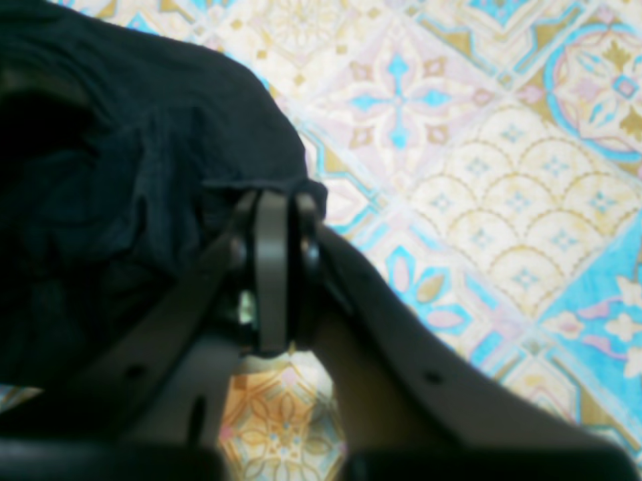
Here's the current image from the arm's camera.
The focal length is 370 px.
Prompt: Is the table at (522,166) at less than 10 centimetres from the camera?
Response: Nope

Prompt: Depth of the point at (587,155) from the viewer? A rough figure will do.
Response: Close to 22 centimetres.

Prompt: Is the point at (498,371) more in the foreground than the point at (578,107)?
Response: Yep

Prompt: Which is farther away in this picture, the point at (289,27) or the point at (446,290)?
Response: Probably the point at (289,27).

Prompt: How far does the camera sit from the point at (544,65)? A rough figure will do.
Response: The camera is 23 centimetres from the point at (544,65).

